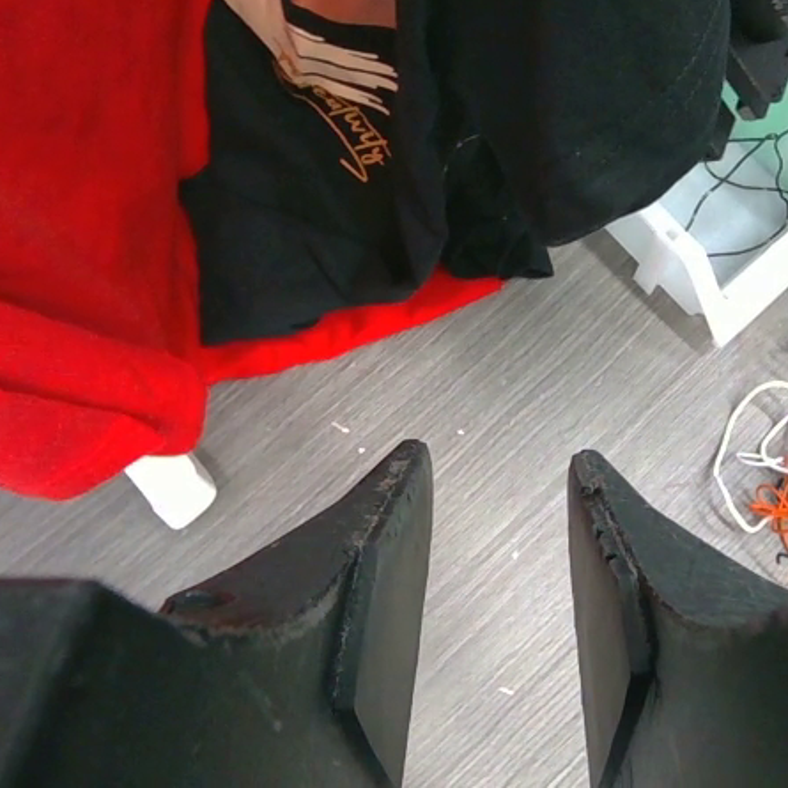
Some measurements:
[request] If you cut the picture in two and binned the half without the part of the white bin at (725,287), which half, left or right, did you bin?
[reply] left
[request] Where should a robot be, right or left of the white bin at (725,287), to pull it away from the side edge of the picture it's nearest?
[reply] left
